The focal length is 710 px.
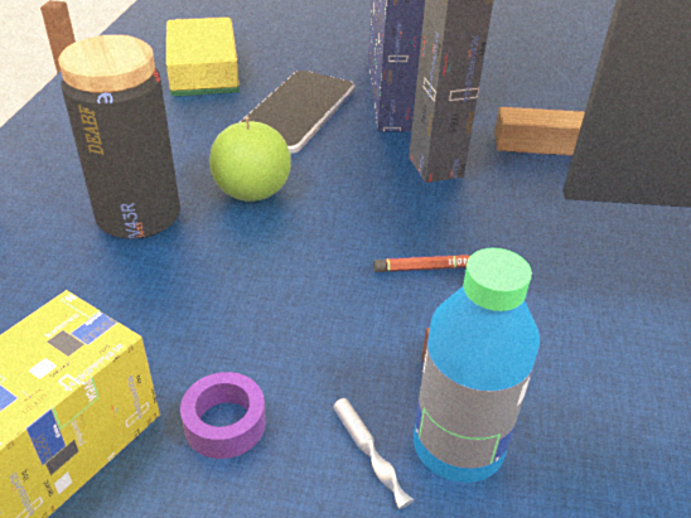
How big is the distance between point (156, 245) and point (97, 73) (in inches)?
5.66

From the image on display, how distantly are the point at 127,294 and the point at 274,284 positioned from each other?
0.10 m

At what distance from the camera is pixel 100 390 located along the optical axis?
14.84 inches

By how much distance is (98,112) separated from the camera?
48.0cm

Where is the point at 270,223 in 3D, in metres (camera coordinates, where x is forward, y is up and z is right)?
(0.580, 0.029, -0.061)

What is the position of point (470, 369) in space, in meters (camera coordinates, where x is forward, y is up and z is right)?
(0.345, -0.054, 0.061)

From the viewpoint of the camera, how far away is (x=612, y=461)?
1.378 feet

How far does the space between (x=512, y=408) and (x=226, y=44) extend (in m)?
0.53

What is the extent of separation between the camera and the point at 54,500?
0.38 metres

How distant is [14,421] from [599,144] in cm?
32.4

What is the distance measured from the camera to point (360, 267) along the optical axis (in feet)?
1.78

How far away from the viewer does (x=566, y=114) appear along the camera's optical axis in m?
0.67

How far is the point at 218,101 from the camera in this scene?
72.9cm

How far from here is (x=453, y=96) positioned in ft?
1.90
